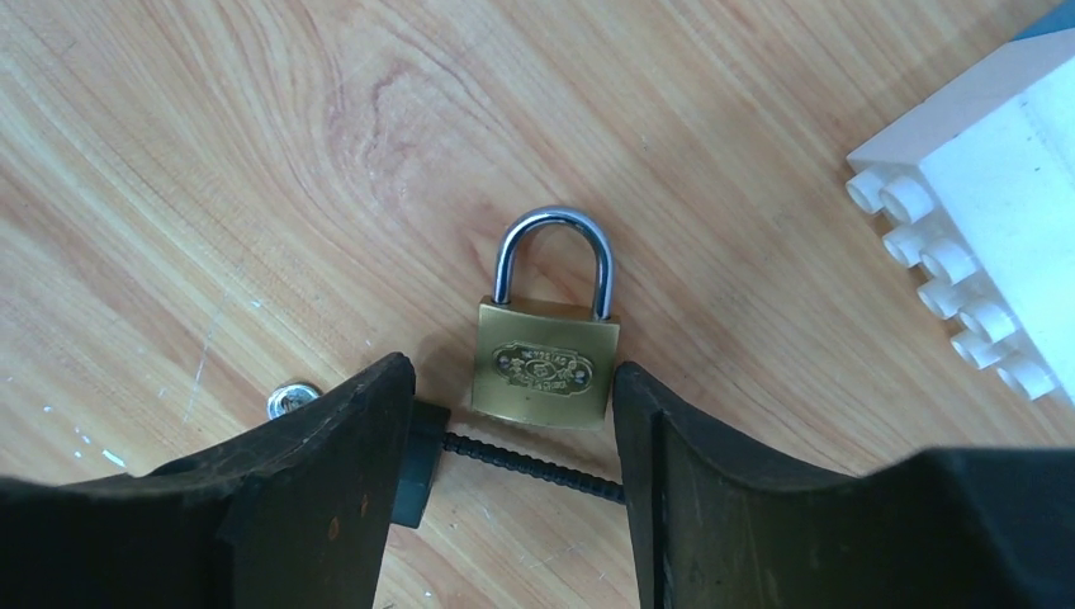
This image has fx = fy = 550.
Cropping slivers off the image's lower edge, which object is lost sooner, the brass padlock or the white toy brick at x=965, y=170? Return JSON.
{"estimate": "the brass padlock"}
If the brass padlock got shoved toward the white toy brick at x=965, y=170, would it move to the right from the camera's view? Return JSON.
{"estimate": "yes"}
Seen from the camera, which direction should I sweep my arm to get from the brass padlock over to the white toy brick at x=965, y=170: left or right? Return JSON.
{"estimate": "right"}
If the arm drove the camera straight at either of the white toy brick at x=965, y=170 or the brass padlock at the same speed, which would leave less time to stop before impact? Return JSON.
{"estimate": "the white toy brick"}
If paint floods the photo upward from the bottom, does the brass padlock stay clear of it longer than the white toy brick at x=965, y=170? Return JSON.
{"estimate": "no"}
